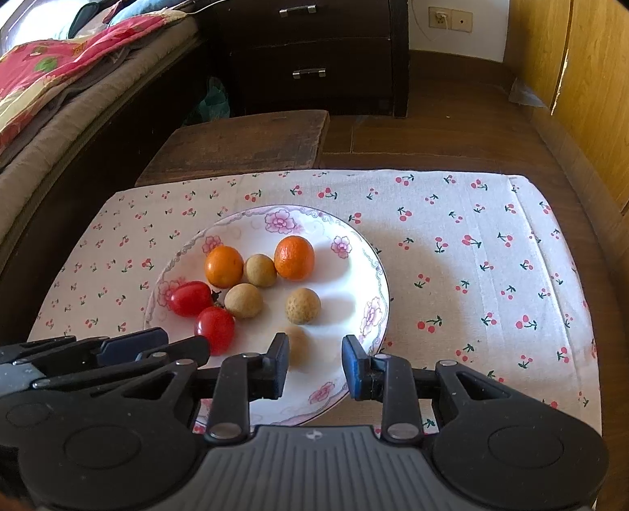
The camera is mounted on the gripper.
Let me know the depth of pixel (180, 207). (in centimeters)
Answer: 33.6cm
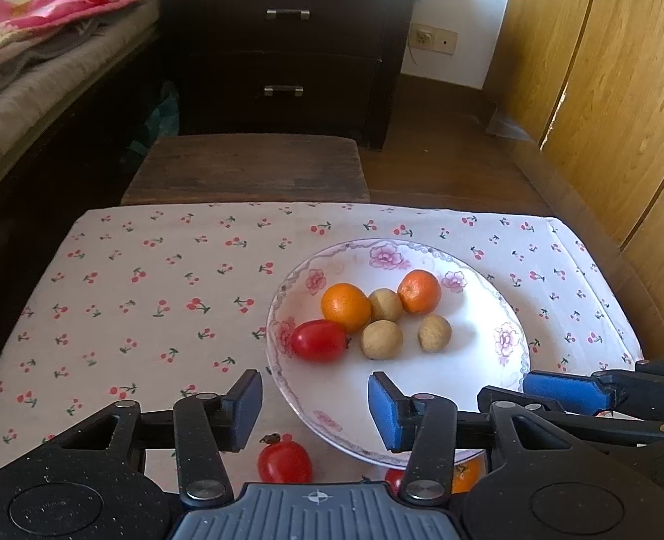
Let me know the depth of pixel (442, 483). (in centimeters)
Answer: 6.1cm
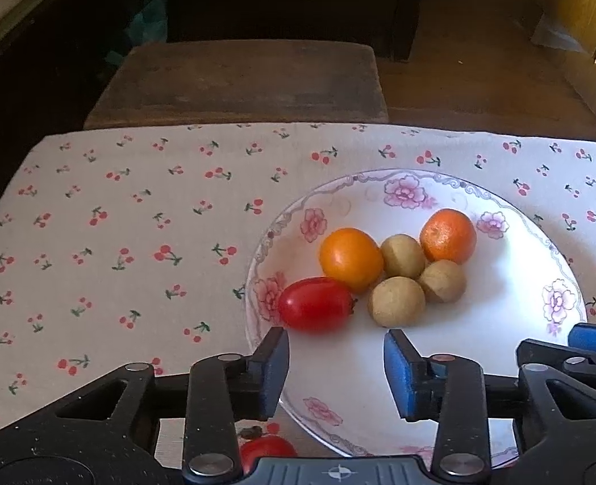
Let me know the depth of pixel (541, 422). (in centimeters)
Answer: 6.6cm
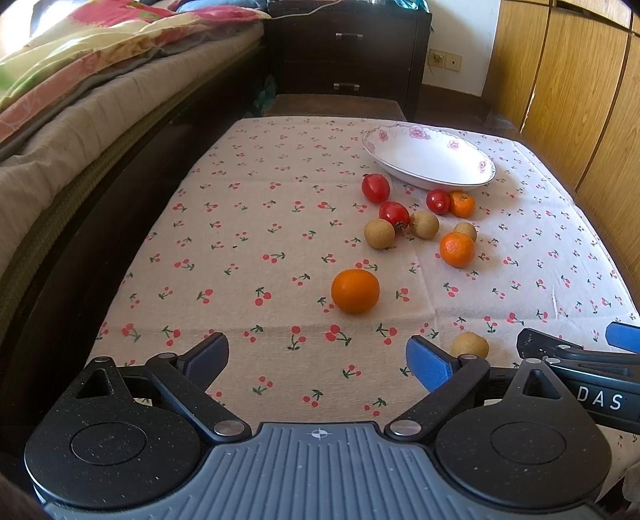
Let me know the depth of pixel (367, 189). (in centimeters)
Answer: 31.1cm
